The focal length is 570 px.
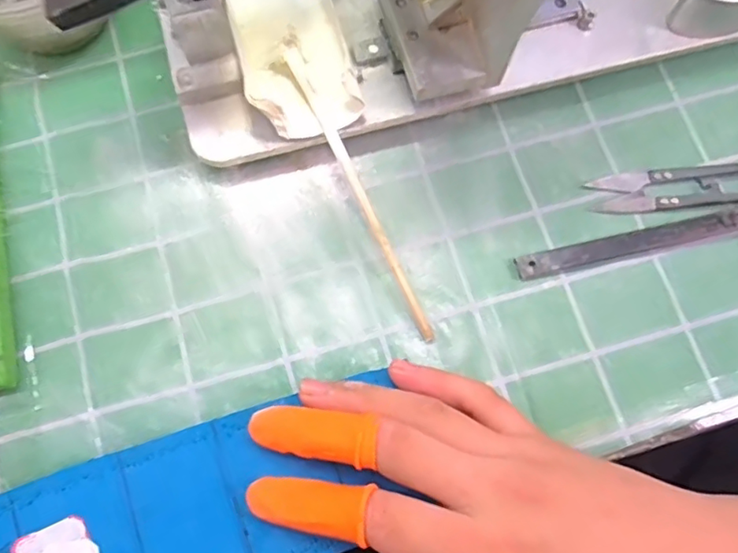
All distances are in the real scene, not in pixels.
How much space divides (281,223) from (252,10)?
0.11 m

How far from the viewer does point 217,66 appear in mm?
281

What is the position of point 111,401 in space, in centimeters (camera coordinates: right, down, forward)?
(-12.1, 5.9, 25.8)

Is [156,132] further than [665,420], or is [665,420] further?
[156,132]

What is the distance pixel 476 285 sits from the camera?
0.29 m

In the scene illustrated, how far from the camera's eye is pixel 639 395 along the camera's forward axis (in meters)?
0.28

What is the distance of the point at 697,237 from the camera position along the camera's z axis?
294 millimetres

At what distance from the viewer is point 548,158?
0.31 m

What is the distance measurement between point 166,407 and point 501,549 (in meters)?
0.16

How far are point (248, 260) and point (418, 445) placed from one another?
0.13 meters

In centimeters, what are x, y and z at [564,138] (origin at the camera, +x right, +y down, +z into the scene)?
(10.4, -7.3, 31.6)

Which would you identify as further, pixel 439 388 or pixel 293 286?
pixel 293 286

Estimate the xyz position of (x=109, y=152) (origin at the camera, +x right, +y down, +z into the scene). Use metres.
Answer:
(-0.138, -0.065, 0.298)

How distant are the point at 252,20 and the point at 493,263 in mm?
176

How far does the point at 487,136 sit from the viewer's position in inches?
12.37

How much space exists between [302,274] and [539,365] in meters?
0.12

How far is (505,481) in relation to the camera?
0.21 m

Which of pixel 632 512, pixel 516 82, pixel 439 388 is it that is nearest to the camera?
pixel 632 512

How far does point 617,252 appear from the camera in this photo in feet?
0.95

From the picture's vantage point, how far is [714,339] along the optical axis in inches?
11.20

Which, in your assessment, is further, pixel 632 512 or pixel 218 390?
pixel 218 390

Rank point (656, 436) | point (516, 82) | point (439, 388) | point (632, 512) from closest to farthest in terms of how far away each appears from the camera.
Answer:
point (632, 512) < point (439, 388) < point (656, 436) < point (516, 82)
